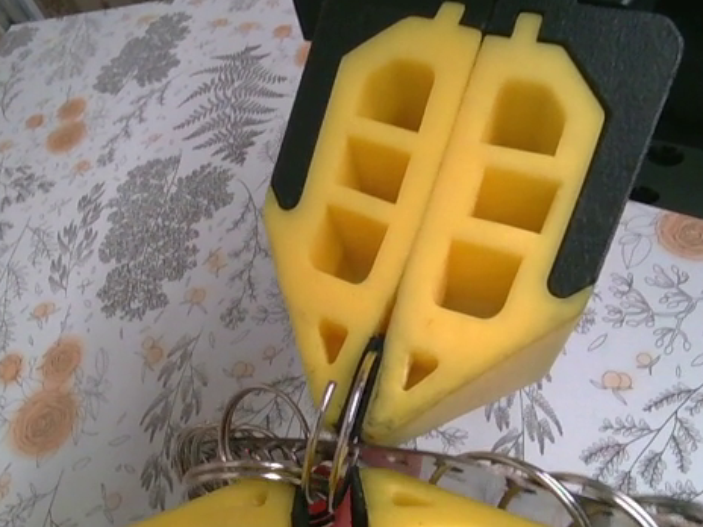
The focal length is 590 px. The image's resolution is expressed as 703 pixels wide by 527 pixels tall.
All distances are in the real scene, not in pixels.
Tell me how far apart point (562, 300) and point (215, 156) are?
1.371 feet

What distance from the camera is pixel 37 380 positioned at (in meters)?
0.369

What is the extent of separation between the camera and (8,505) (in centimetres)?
32.1

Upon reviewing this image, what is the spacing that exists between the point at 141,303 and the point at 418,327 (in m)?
0.342

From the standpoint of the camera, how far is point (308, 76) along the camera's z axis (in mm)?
94

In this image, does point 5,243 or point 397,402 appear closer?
point 397,402

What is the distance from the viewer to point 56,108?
55.5 cm

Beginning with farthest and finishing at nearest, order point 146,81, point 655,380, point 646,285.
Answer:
point 146,81 > point 646,285 > point 655,380

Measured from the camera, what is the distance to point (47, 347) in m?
0.383

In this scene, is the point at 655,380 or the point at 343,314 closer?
the point at 343,314

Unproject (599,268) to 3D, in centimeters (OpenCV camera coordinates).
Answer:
(3.3, 0.1, 8.0)

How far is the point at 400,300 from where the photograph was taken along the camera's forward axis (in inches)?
3.39

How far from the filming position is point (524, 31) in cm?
8.5

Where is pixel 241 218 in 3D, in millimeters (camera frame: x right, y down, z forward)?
(-79, -32, 419)

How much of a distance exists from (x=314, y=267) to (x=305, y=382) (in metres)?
0.252

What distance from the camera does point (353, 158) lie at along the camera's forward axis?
94 millimetres

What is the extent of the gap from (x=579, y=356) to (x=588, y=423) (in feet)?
0.119
